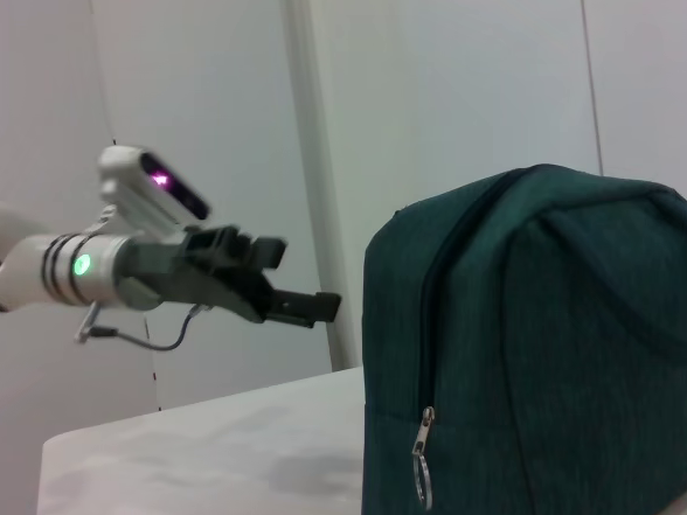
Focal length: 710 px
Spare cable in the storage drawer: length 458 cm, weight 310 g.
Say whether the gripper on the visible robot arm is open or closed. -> The gripper looks open, with nothing held between its fingers.
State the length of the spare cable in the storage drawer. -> The spare cable is 458 cm long.
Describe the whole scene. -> A dark teal fabric bag with a metal zipper pull stands on a white table at the right. On the left, a white robot arm with a dark gripper, a mounted camera and a glowing green ring light reaches in. Plain white walls or panels fill the background.
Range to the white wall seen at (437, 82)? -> ~91.1 cm
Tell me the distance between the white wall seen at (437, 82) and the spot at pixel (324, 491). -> ~58.3 cm
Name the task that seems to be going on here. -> Possibly working a bag's zipper
